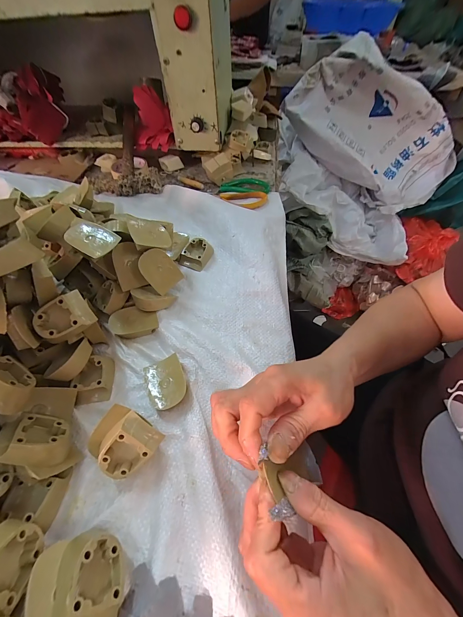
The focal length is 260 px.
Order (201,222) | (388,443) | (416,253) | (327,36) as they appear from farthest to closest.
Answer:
1. (327,36)
2. (416,253)
3. (201,222)
4. (388,443)

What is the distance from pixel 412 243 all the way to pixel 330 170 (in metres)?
0.44

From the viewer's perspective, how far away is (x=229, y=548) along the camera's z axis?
0.19 m

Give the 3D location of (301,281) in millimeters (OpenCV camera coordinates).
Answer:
(288, -112, 1051)

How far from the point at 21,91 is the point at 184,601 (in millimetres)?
896

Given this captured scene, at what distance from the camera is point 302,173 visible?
3.119 ft

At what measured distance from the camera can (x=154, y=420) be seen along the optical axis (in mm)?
260

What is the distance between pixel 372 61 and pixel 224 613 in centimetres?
143.2

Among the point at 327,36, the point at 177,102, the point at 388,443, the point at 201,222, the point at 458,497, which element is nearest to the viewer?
the point at 458,497

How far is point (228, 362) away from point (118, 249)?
0.622ft

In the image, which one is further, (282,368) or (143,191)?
(143,191)

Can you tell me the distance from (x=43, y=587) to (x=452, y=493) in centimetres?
31.4

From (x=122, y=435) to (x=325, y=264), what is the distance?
103.9 cm

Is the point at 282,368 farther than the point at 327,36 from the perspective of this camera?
No

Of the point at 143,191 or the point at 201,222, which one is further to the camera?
the point at 143,191

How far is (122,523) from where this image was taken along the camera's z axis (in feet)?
0.71

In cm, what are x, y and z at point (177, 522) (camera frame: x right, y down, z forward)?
(-4.4, 17.7, 21.2)

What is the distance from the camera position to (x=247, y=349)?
312mm

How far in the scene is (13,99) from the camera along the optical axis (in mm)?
569

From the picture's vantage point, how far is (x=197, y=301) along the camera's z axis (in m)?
0.36

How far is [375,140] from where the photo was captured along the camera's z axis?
3.376ft

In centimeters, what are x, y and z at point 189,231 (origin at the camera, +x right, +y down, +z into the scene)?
(-7.7, -14.1, 46.8)

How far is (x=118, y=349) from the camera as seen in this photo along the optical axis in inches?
12.37
